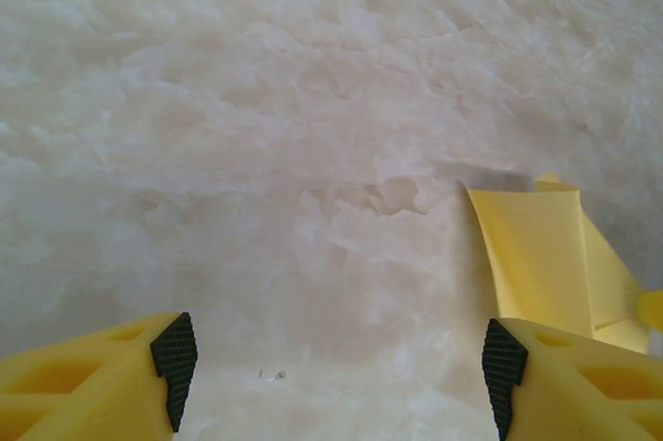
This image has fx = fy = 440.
Quick check: fingertips to the yellow paper plane at pixel (545, 263), along the approach axis, how far in mm? No need to be exact. Number only. -> 141
Side offset from my fingertips to the yellow paper plane at pixel (545, 263) in mm? No need to be exact. -> 121 right
